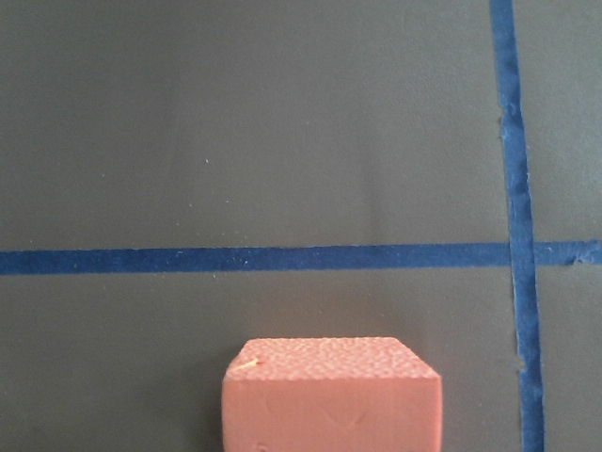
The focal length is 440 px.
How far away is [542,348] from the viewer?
17.8 centimetres

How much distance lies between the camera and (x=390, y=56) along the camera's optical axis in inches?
7.42

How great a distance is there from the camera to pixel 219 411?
17.6 centimetres

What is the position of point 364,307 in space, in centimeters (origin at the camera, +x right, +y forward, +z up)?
(2.6, 17.9, -3.2)

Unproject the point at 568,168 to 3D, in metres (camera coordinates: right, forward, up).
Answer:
(0.113, 0.185, 0.026)

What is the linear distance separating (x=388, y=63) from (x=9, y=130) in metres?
0.164

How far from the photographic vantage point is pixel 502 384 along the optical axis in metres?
0.177

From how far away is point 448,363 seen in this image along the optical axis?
0.582 feet

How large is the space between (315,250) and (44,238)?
113 millimetres

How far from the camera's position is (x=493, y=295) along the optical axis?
0.590 ft

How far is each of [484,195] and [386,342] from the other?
74mm

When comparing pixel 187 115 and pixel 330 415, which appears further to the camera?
pixel 187 115

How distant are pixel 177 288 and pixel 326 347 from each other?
0.066 m

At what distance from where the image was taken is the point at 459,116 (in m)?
0.186

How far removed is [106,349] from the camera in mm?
178

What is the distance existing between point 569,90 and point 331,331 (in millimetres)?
145

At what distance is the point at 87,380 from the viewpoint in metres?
0.176

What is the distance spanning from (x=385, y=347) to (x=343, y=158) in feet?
0.256

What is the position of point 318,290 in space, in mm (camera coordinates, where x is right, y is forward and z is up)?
(7, 180, -25)

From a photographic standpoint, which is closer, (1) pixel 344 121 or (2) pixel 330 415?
(2) pixel 330 415
